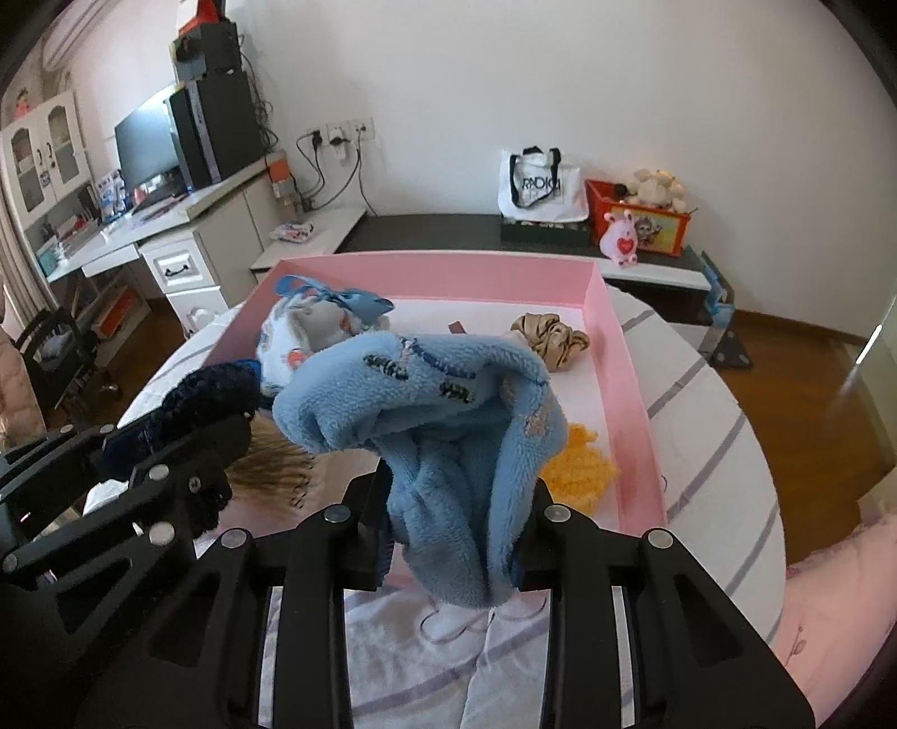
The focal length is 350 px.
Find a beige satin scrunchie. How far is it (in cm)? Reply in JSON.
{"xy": [553, 334], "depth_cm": 23.1}
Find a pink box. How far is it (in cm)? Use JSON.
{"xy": [623, 387], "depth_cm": 19.7}
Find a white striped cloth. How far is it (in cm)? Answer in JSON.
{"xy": [701, 427], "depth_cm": 20.1}
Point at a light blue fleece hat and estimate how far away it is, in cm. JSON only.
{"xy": [443, 427], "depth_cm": 8.5}
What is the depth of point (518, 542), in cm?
7.2
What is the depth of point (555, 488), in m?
0.17
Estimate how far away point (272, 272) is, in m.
0.29
